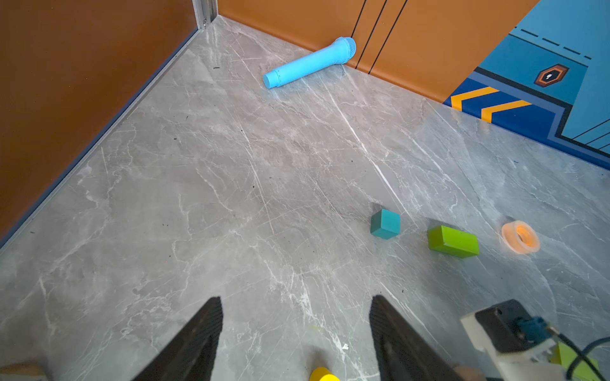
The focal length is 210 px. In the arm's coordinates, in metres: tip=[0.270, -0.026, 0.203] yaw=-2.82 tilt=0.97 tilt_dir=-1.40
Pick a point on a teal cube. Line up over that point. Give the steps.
Teal cube: pixel (384, 220)
Spot straight below the gripper: (262, 310)
Gap right in the image ~ 0.167 m
Gap up in the image ~ 0.106 m
Image right, in the arm's axes = (cos(yaw), sin(yaw)) = (cos(-2.82), sin(-2.82)) = (-0.949, -0.316)
Image up, in the arm's axes = (-sin(yaw), cos(yaw)) = (0.316, -0.949)
Move = gap right * image right + gap up * image up = 0.167 * (-0.949, -0.316) + 0.106 * (0.316, -0.949) = (-0.125, -0.153) m
Goal = tip + move = (0.270, -0.026) + (-0.125, -0.153) = (0.145, -0.179) m
Distance to move = sqrt((-0.125)**2 + (-0.153)**2) = 0.198 m
Already lined up (within 0.02 m)? 0.198 >= 0.02, so no
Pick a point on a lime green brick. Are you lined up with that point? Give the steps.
Lime green brick: pixel (450, 241)
Spot straight below the gripper: (262, 310)
Gap right in the image ~ 0.268 m
Gap up in the image ~ 0.080 m
Image right, in the arm's axes = (cos(yaw), sin(yaw)) = (cos(-2.82), sin(-2.82)) = (-0.949, -0.316)
Image up, in the arm's axes = (-sin(yaw), cos(yaw)) = (0.316, -0.949)
Move = gap right * image right + gap up * image up = 0.268 * (-0.949, -0.316) + 0.080 * (0.316, -0.949) = (-0.229, -0.161) m
Goal = tip + move = (0.270, -0.026) + (-0.229, -0.161) = (0.041, -0.187) m
Distance to move = sqrt((-0.229)**2 + (-0.161)**2) = 0.280 m
Lined up (within 0.02 m)? 0.280 >= 0.02, so no
